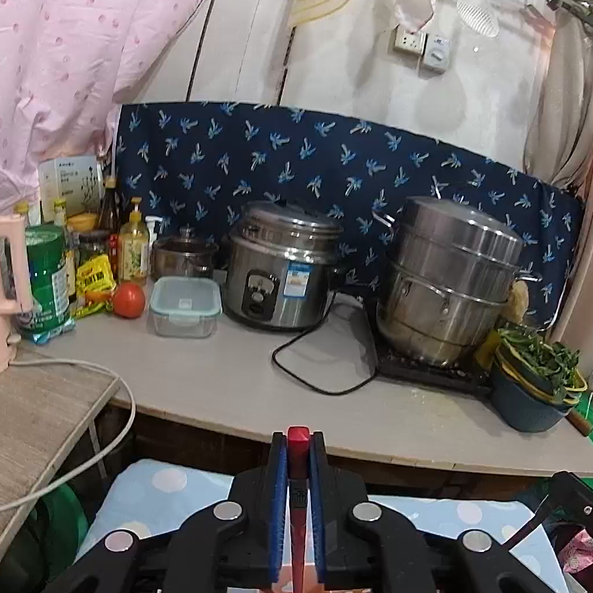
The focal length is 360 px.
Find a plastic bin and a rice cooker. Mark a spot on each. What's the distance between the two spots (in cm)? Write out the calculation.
Plastic bin: at (186, 306), depth ≈ 67.9 cm
Rice cooker: at (285, 249), depth ≈ 70.0 cm
Difference in the image plane ≈ 22.9 cm
Depth difference = 70.0 - 67.9 = 2.1 cm
Straight-line distance = sqrt(difference in the image plane^2 + depth difference^2) = sqrt(22.9^2 + 2.1^2) = 23.0 cm
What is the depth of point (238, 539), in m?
0.070
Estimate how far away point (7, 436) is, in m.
0.340
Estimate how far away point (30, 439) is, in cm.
35.4
